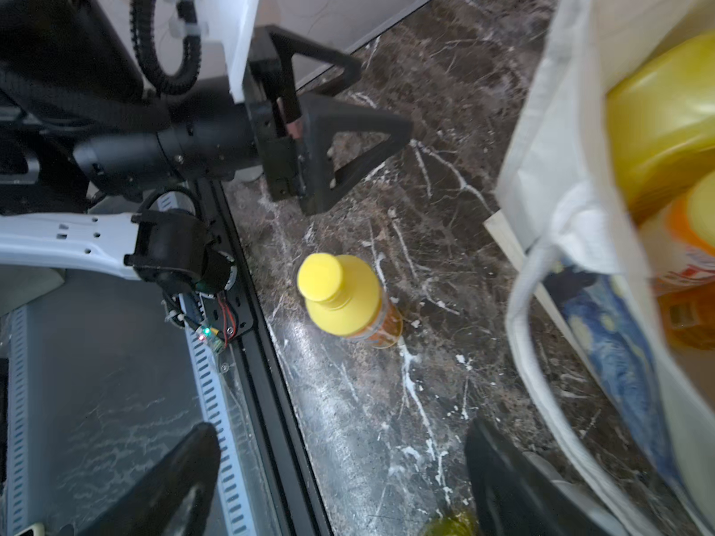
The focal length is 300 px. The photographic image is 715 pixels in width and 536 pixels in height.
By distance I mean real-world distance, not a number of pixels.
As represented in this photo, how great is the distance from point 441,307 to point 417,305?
0.097ft

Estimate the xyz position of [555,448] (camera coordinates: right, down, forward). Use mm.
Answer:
(203, 173, 321)

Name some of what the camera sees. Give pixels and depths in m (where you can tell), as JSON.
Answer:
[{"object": "bag", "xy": [564, 139]}, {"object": "upright orange bottle", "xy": [347, 302], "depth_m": 0.190}]

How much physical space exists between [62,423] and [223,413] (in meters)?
0.302

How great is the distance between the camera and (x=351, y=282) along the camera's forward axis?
186mm

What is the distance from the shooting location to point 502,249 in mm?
383

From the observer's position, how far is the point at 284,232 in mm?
467

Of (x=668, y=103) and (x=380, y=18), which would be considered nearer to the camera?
(x=668, y=103)

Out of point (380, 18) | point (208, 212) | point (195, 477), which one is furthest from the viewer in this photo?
point (380, 18)

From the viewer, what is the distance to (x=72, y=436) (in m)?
0.451

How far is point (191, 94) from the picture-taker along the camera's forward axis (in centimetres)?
17.8

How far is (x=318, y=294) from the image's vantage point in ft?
0.556

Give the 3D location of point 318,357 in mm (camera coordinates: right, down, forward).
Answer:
(-53, 112, 402)

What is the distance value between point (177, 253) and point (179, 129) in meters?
0.203

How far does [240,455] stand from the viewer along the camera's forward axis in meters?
0.388

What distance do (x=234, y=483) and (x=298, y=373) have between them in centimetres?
15.1

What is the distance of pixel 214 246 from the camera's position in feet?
1.570

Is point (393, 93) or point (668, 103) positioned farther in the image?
point (393, 93)
